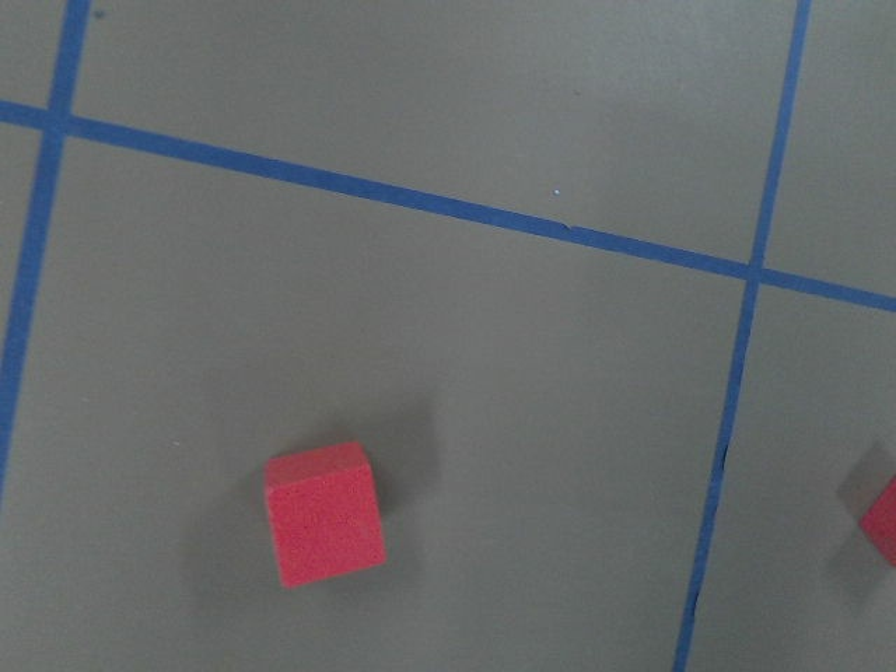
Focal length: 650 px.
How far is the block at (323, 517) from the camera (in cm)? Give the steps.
Actual size ~ 6.3 cm
Edge pixels: (311, 451), (335, 575)
Size in the image = sqrt((335 - 311)**2 + (575 - 451)**2) = 126 px
Distance from the camera = focal length * actual size / size in the image = 650 * 6.3 / 126 = 32.5 cm
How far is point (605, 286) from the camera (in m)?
0.39
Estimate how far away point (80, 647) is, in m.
0.32
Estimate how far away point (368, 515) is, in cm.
30.4
